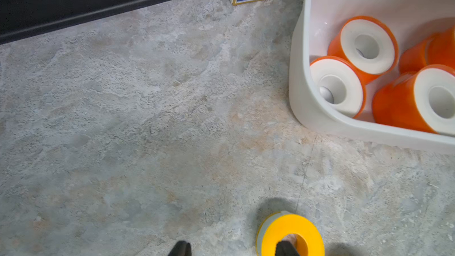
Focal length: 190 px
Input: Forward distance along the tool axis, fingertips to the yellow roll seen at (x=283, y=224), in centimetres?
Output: 6.4 centimetres
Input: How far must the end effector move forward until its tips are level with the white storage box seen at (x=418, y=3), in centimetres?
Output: 19.5 centimetres
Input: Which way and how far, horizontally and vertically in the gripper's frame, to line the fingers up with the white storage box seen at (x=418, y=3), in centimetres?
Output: 21.0 centimetres right, then 12.1 centimetres up
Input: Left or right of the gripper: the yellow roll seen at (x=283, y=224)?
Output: Right
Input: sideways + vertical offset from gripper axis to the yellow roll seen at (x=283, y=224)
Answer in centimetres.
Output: 4.7 centimetres right, then 5.9 centimetres down
